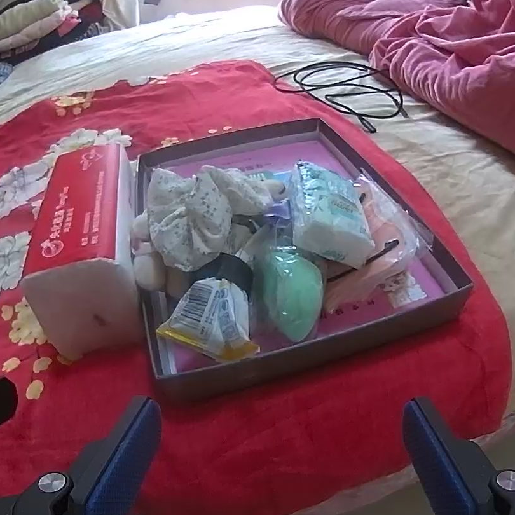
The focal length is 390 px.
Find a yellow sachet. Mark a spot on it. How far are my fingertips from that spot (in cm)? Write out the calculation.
Where the fingertips would meet: at (288, 405), depth ≈ 12.9 cm
Yellow sachet: at (208, 320), depth ≈ 22.7 cm
Ahead = object depth - fingertip depth = 22.7 - 12.9 = 9.8 cm
Right of the fingertips ≈ -4.6 cm
Down from the fingertips ≈ -2.3 cm
Distance = √(ahead² + right² + down²) = √(9.8² + (-4.6)² + (-2.3)²) = 11.1 cm
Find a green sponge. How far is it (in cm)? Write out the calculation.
Location: (290, 292)
Opposite edges: (259, 294), (322, 294)
Size in the image = 322 - 259 = 63 px
Actual size ≈ 4.0 cm
Distance = focal length · actual size / size in the image = 390 · 4.0 / 63 = 24.8 cm
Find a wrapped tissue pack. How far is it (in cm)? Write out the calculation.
Location: (335, 219)
Opposite edges: (288, 200), (369, 230)
Size in the image = √((369 - 288)² + (230 - 200)²) = 86 px
Actual size ≈ 5.7 cm
Distance = focal length · actual size / size in the image = 390 · 5.7 / 86 = 25.8 cm
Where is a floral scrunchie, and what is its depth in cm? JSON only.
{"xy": [192, 219], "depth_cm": 23.9}
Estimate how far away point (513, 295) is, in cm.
30.1
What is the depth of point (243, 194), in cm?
24.1
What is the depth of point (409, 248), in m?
0.25
